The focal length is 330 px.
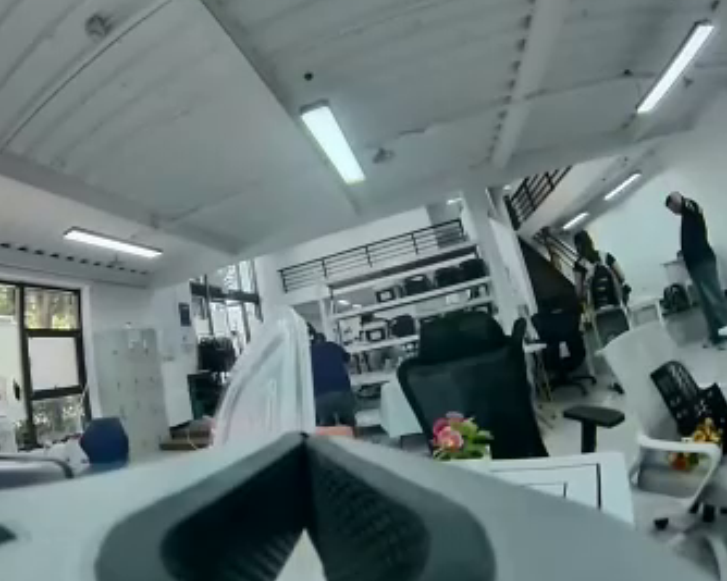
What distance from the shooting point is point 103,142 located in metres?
1.831

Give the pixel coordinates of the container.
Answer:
(262,373)

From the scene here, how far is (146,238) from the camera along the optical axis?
3.505m

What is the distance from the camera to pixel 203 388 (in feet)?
15.967

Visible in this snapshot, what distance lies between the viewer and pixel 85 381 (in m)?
3.574

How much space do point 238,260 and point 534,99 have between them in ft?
12.964

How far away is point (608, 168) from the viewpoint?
4081 mm

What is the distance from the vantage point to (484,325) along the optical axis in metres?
1.272

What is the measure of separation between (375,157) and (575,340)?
272.6 centimetres

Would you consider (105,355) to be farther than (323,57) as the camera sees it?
Yes

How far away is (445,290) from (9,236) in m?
4.926

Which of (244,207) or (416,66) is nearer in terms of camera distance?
(416,66)

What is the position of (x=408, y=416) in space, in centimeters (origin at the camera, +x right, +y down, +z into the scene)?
(40.2, 109.4, 278.8)

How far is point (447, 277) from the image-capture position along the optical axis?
142.59 inches

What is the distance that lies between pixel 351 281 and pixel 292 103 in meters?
2.125

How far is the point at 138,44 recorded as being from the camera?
49.51 inches

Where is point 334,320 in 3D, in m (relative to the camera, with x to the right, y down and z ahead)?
(-0.332, 0.350, 3.730)

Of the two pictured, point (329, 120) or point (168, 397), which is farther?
point (168, 397)
